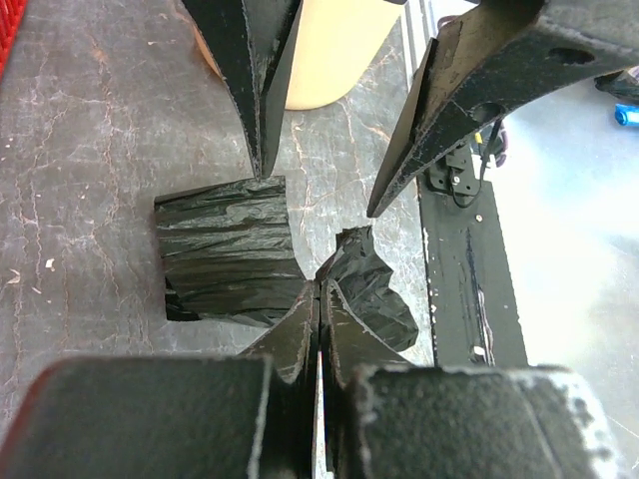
I want the one farther from the camera, the point at [373, 114] or the point at [311, 312].
The point at [373, 114].
Depth estimate for the point at [567, 35], please. Answer in inches.
About 2.7 inches.
The point at [96, 138] is how far from the camera (inches)?
About 14.5 inches.
How far does the camera sit from the point at [251, 316] (inches)?
About 13.3 inches.
